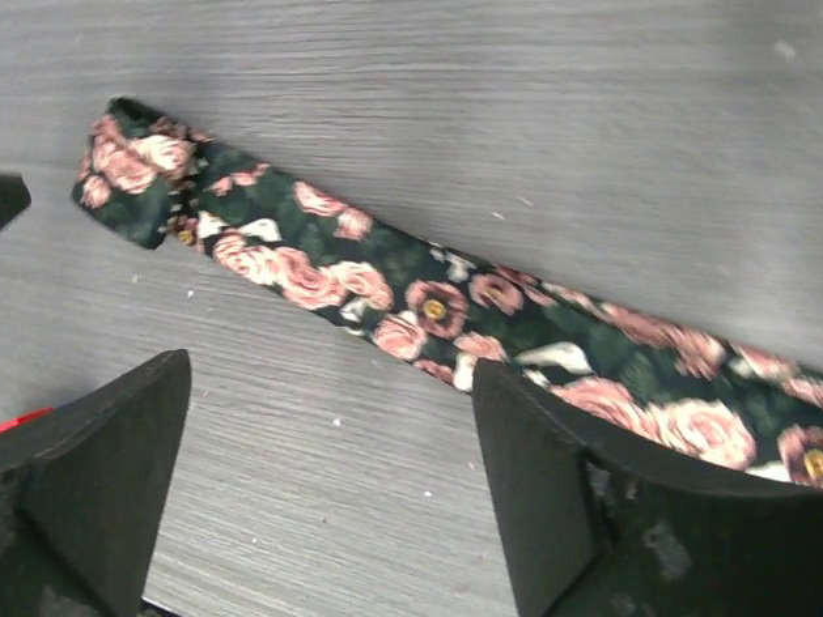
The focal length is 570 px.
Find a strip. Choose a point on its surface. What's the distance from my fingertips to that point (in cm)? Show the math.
Where the fingertips would meet: at (326, 369), depth: about 14.9 cm
Strip: at (725, 401), depth: about 18.8 cm
Ahead = object depth - fingertip depth = 18.8 - 14.9 = 3.9 cm
Right of the fingertips: about 13.3 cm
Down from the fingertips: about 1.6 cm
Total distance = sqrt(ahead^2 + right^2 + down^2) = sqrt(3.9^2 + 13.3^2 + 1.6^2) = 14.0 cm
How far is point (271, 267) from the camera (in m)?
0.253
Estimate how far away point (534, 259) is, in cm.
21.7
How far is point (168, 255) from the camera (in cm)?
28.1
